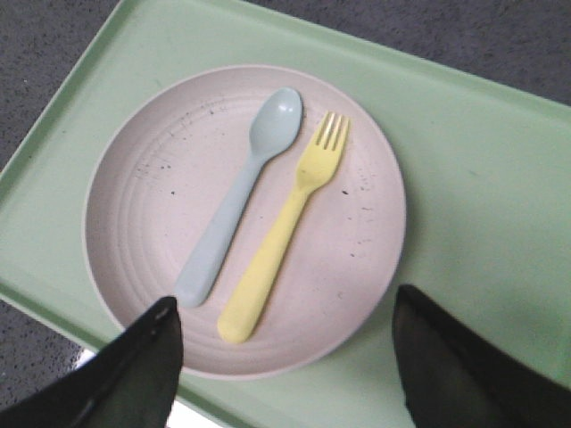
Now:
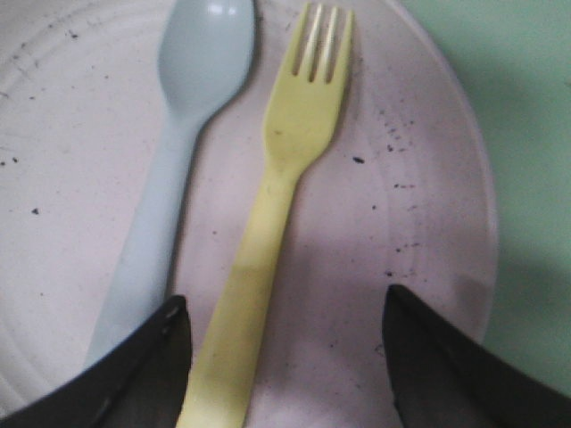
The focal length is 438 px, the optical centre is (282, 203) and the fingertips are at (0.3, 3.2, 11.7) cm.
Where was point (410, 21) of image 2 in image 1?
[375, 126]
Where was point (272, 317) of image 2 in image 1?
[284, 267]
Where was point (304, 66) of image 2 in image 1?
[322, 141]
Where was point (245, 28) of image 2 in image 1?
[295, 118]
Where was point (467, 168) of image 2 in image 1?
[396, 199]
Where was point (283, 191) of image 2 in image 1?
[300, 198]
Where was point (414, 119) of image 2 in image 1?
[375, 173]
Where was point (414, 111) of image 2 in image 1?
[375, 169]
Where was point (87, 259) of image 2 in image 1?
[193, 220]
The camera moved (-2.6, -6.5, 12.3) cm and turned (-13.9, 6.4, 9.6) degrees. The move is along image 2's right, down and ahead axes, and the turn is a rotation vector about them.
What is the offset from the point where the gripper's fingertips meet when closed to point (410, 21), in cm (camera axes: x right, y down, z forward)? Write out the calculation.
In image 1: (375, 126)
Lens distortion: small
Corrected for the turn = (375, 126) rotated by (13.9, -6.4, -9.6) degrees = (306, 0)
Parallax in x = 306 - 410 = -104 px
Pixels from centre = 306 - 282 = 24 px
Depth = (focal length × move right - pixels from centre × move ahead) / parallax = (438 × (-2.6) - 24 × 12.3) / (-104) = (-1138.8 - 295.2) / (-104) = -1434 / (-104) = 13.8 cm
Right of the camera = (x - centre x) × depth / focal length = (410 - 282) × 13.8 / 438 = 4.0 cm
Down from the camera = (y - centre y) × depth / focal length = (21 - 203) × 13.8 / 438 = -5.7 cm
From the fingertips = (right, down, depth) - fingertips = (4.0, -5.7, 13.8) - (0.3, 3.2, 11.7) = (3.7, -8.9, 2.1) cm
Is that point where the fingertips would close? no
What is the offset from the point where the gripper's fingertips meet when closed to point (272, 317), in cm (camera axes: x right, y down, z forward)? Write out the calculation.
In image 1: (284, 267)
Lens distortion: small
Corrected for the turn = (284, 267) rotated by (13.9, -6.4, -9.6) degrees = (237, 163)
Parallax in y = 163 - 317 = -154 px
Pixels from centre = 163 - 203 = -40 px
Depth = (focal length × move down - pixels from centre × move ahead) / parallax = (438 × (-6.5) - (-40) × 12.3) / (-154) = (-2847 - (-492)) / (-154) = -2355 / (-154) = 15.3 cm
Right of the camera = (x - centre x) × depth / focal length = (272 - 282) × 15.3 / 438 = -0.3 cm
Down from the camera = (y - centre y) × depth / focal length = (317 - 203) × 15.3 / 438 = 4.0 cm
From the fingertips = (right, down, depth) - fingertips = (-0.3, 4.0, 15.3) - (0.3, 3.2, 11.7) = (-0.6, 0.8, 3.6) cm
Is that point where the fingertips would close? no
